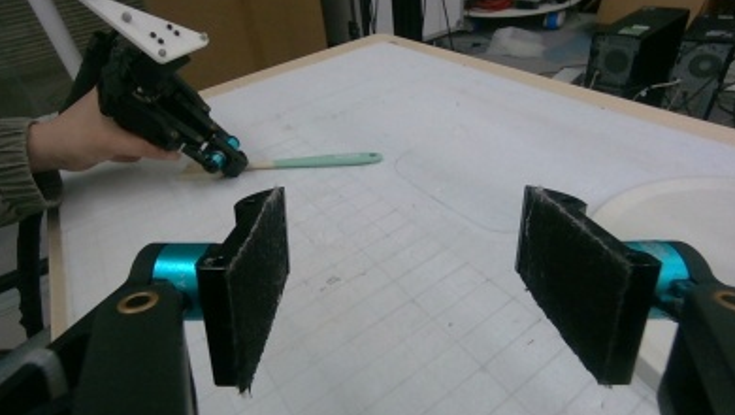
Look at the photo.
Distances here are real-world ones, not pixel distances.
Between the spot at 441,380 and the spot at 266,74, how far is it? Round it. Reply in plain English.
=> About 0.60 m.
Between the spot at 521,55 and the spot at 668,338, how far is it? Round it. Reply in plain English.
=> About 2.42 m.
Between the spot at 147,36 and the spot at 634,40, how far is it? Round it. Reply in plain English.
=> About 1.54 m.
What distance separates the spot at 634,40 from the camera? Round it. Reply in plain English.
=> It's 1.35 m away.
